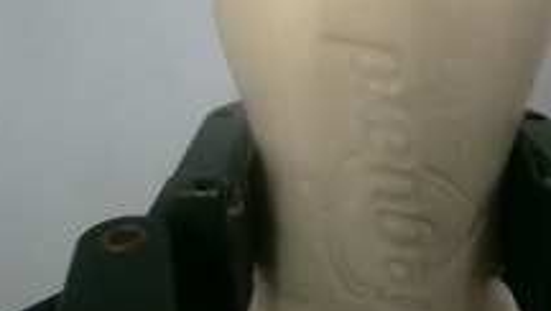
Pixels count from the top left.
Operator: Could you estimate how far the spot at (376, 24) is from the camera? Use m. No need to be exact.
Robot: 0.06
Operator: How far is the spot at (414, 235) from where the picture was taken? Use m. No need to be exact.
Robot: 0.07
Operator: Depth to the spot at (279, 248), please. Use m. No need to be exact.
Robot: 0.08
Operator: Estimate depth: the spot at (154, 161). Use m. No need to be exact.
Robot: 0.23
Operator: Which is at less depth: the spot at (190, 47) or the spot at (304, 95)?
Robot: spot at (304, 95)
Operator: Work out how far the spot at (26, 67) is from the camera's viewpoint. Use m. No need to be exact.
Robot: 0.22
